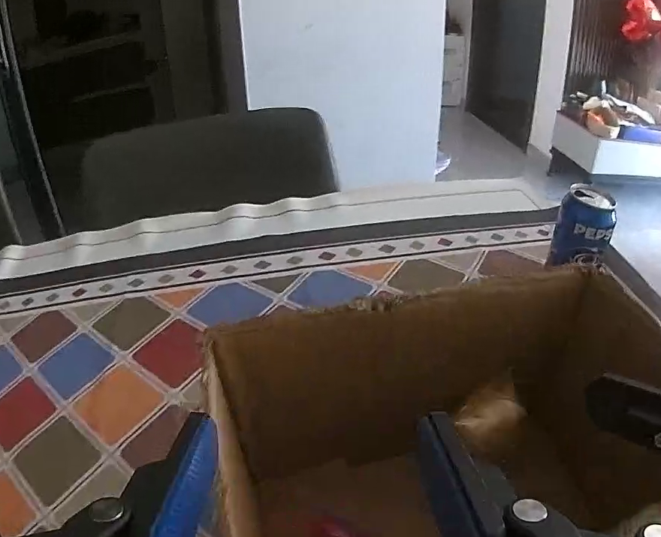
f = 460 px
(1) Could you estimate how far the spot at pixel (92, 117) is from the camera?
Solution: About 2.845 meters.
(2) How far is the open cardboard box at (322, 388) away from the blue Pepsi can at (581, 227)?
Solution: About 0.321 meters.
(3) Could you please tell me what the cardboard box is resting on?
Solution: A table with a colourful diamond-patterned cover
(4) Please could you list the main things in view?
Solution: Cardboard box, Pepsi can, patterned table cover, chair, gripper fingers
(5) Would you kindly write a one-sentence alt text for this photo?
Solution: A robot gripper reaches over an open cardboard box on a colourful patterned table, with a drink can nearby.
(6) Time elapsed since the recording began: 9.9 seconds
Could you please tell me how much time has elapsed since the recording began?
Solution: 9.9 seconds have elapsed since the recording began.
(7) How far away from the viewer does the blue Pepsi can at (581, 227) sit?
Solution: About 0.410 meters.
